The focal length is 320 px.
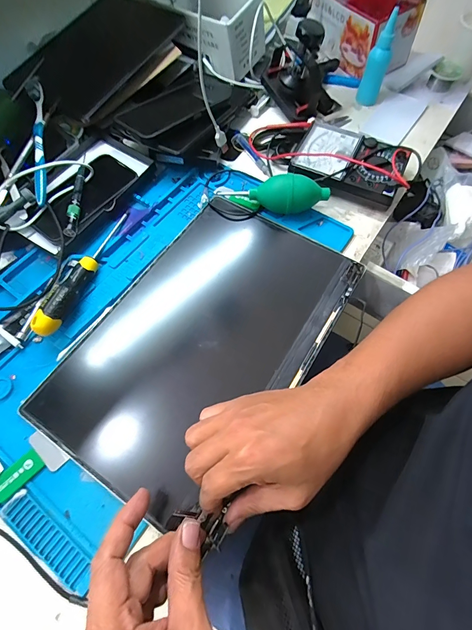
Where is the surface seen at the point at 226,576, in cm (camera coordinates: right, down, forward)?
(-1.3, 35.4, 43.7)

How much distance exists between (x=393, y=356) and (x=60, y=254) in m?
0.385

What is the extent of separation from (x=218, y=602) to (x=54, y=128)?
69.6 cm

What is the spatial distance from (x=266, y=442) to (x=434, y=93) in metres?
0.666

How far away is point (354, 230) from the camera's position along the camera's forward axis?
43.7 centimetres

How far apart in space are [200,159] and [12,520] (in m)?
0.473

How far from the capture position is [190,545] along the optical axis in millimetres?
239

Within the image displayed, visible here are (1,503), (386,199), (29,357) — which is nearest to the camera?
(1,503)

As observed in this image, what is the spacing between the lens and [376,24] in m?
0.535

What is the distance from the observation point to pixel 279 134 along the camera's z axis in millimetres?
503

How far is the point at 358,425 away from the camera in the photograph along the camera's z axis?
0.251 meters

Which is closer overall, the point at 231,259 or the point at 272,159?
the point at 272,159

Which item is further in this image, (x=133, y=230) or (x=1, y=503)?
(x=133, y=230)

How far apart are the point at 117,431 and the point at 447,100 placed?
4.124 ft

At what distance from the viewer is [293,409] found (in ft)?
0.833

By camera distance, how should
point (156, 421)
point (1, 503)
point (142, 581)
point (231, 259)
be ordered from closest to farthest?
point (142, 581) → point (1, 503) → point (231, 259) → point (156, 421)

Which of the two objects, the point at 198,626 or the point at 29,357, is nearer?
the point at 198,626

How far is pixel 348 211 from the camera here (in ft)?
1.486

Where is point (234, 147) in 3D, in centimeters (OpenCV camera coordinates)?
(-0.3, -27.3, 52.2)

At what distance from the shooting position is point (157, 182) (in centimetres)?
47.6

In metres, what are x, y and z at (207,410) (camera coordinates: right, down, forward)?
(-0.026, 0.088, 0.297)

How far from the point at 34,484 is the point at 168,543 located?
0.148m

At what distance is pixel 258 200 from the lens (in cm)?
43.3
